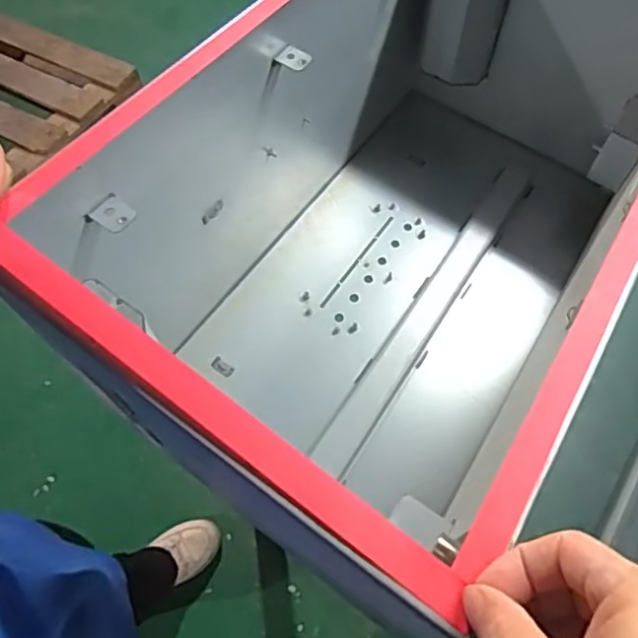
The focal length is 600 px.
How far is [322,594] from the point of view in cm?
121.5

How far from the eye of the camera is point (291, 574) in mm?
1218

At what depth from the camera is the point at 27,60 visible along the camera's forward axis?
5.338ft

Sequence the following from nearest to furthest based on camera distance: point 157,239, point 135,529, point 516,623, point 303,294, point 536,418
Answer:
point 516,623
point 536,418
point 157,239
point 303,294
point 135,529

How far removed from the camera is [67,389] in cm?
137.4

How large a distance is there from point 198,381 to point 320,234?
42.4 cm

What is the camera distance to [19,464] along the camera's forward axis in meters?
1.327

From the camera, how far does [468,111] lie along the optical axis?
2.360ft

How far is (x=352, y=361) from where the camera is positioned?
24.24 inches

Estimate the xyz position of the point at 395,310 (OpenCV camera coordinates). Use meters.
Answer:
(0.084, -0.016, 0.636)

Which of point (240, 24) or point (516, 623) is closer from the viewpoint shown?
point (516, 623)

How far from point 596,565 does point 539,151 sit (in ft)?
2.084

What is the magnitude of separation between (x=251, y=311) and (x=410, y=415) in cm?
19.4

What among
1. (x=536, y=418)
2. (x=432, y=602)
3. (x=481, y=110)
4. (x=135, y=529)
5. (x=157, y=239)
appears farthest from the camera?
(x=135, y=529)

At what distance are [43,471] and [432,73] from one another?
3.596ft

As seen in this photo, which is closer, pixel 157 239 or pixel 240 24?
pixel 240 24

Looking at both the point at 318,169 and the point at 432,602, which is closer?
the point at 432,602

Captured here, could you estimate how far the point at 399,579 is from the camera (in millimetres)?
255

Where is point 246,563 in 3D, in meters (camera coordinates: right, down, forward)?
(-0.125, 0.429, 1.234)

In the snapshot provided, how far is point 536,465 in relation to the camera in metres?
0.268

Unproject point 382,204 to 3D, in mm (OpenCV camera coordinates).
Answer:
(77, -141, 693)

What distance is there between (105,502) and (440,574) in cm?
117.4
